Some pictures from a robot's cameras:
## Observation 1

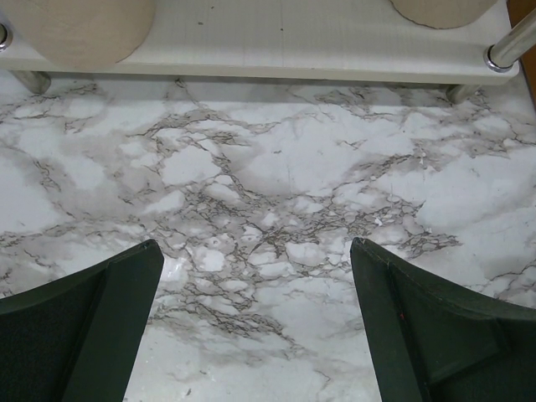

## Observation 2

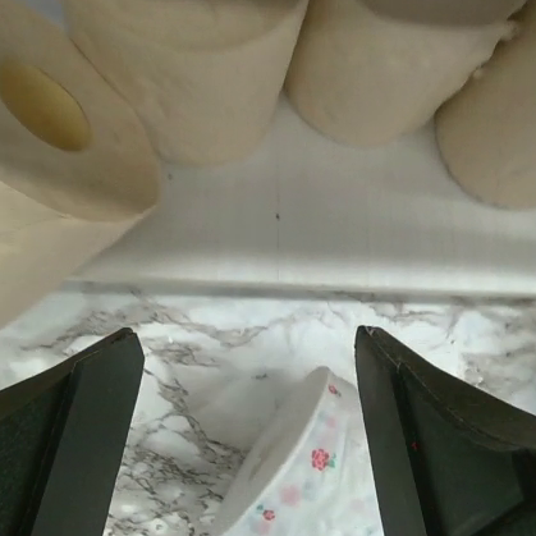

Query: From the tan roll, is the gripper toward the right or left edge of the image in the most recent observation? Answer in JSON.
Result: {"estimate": "right"}
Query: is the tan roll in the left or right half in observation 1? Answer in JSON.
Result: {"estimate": "left"}
